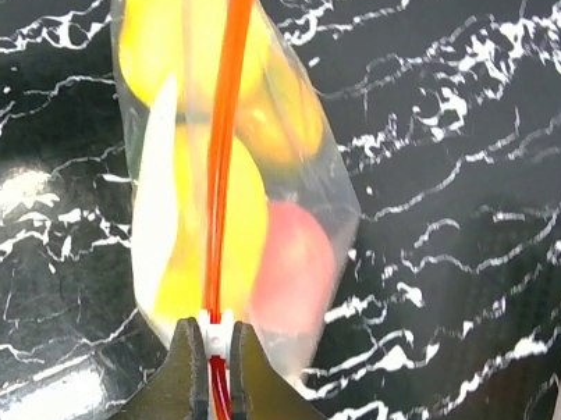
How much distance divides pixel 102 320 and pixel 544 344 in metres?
0.327

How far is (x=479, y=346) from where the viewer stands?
407mm

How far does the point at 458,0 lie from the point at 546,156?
0.141 meters

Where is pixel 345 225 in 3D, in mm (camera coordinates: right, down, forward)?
(45, 12, 391)

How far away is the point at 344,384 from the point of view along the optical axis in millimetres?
372

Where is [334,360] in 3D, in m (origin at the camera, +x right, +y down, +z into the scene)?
(0.037, 0.104, 0.374)

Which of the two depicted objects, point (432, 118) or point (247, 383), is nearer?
point (247, 383)

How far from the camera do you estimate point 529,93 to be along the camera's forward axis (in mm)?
462

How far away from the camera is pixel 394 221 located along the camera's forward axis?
0.407 m

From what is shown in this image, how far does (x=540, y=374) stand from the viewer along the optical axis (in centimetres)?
41.6

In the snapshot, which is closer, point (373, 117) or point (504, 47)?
point (373, 117)

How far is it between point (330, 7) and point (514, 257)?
234 millimetres

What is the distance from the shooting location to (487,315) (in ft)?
1.357

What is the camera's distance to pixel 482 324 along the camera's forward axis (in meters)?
0.411

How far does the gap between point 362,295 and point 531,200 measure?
16.1 centimetres

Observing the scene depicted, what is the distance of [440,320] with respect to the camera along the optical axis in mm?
402

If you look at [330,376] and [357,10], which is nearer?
[330,376]

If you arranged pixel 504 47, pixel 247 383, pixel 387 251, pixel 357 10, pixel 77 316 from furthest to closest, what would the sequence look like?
pixel 504 47 → pixel 357 10 → pixel 387 251 → pixel 77 316 → pixel 247 383

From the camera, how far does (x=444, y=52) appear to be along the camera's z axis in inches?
17.60

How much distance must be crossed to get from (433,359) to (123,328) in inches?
8.68

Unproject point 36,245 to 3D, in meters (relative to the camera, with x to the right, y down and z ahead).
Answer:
(-0.155, 0.022, 0.334)

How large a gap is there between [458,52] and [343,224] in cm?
17.3

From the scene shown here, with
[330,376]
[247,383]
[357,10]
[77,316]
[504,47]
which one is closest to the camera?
[247,383]
